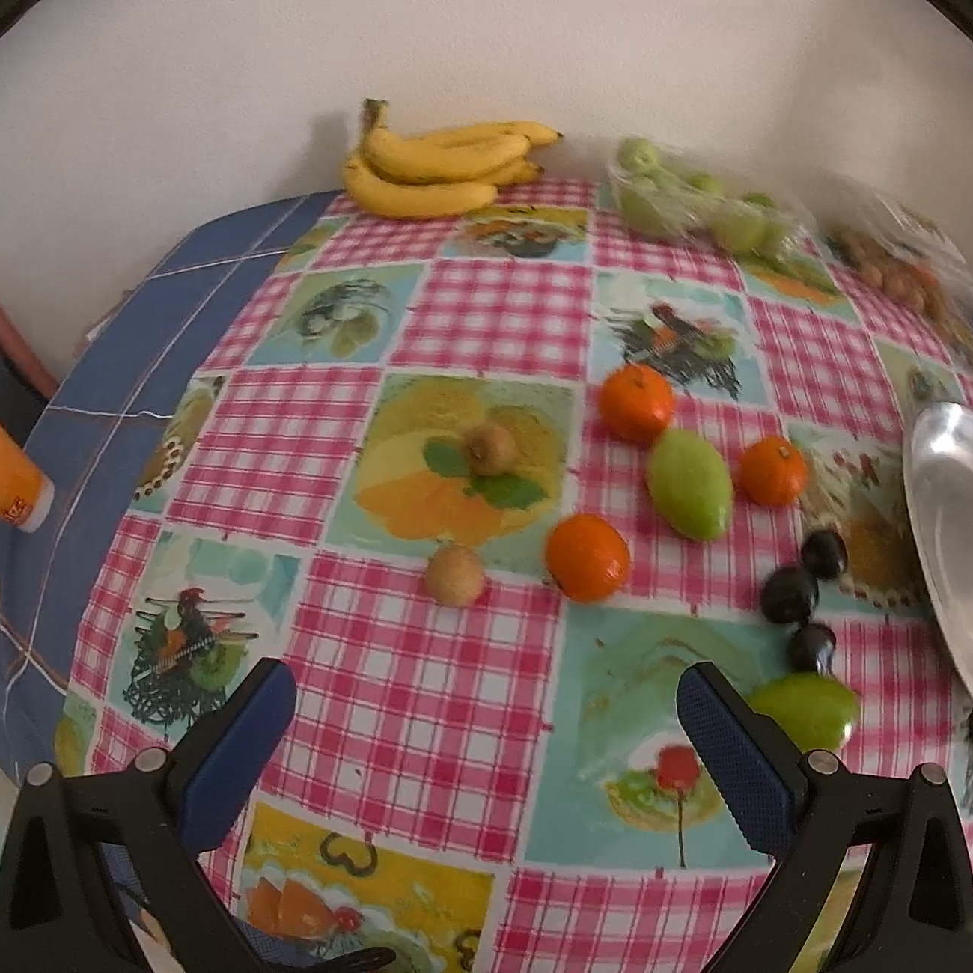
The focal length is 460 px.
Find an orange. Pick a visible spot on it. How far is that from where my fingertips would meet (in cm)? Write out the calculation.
Where the fingertips would meet: pixel (481, 646), depth ≈ 13.1 cm
Orange: pixel (588, 559), depth ≈ 17.3 cm
Forward = object depth − fingertip depth = 17.3 − 13.1 = 4.2 cm
Right of the fingertips ≈ 4.1 cm
Down from the fingertips ≈ -2.2 cm
Total distance = √(forward² + right² + down²) = √(4.2² + 4.1² + (-2.2)²) = 6.3 cm
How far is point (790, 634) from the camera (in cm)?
17.5
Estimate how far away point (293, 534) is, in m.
0.223
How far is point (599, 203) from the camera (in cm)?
35.2
